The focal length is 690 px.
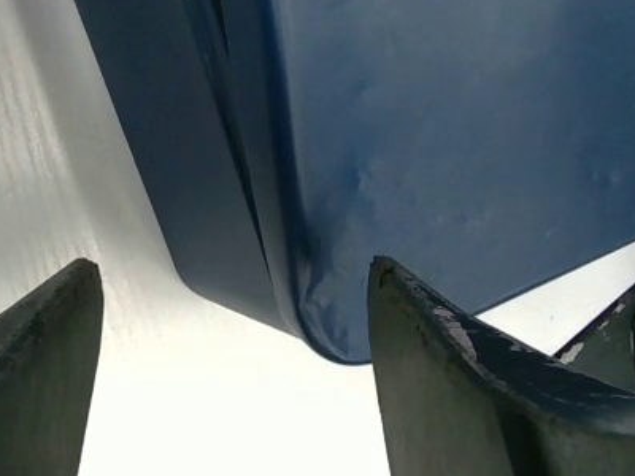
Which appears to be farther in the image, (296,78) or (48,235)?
(48,235)

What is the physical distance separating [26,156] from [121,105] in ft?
0.095

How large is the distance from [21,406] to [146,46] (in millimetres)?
94

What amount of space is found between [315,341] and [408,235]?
0.034 m

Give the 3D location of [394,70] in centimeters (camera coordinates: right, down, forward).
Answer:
(1.6, -3.6, 14.9)

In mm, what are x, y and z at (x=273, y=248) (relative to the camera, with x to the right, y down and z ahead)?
(-10, 2, 157)

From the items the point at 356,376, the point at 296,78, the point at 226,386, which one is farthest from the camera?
the point at 356,376

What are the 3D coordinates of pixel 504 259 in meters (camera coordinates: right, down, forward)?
(0.049, 0.005, 0.189)

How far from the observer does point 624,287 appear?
0.410m

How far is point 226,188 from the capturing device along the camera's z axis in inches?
6.25

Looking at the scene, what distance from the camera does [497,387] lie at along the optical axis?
3.30 inches

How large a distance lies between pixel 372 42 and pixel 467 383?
0.267 feet

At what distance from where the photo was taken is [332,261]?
0.523 feet

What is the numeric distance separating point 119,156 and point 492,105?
0.100 metres

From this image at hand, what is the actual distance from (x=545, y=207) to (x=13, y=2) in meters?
0.148

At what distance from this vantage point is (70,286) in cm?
12.0

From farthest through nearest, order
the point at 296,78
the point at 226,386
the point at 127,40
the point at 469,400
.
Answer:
the point at 226,386
the point at 127,40
the point at 296,78
the point at 469,400

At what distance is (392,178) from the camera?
15.9 cm

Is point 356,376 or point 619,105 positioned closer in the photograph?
point 619,105

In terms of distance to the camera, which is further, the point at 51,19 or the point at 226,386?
the point at 226,386

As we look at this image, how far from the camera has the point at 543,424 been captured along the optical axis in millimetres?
68

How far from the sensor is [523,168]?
18.1cm

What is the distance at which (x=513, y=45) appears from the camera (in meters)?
0.164
